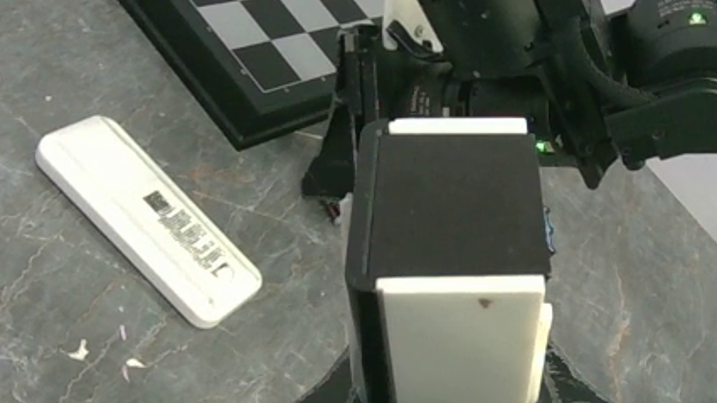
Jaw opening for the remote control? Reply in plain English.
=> Just about 0.044 m.
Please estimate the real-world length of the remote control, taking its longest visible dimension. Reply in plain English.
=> Roughly 0.131 m at its longest.
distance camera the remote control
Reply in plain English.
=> Roughly 0.378 m from the viewpoint.
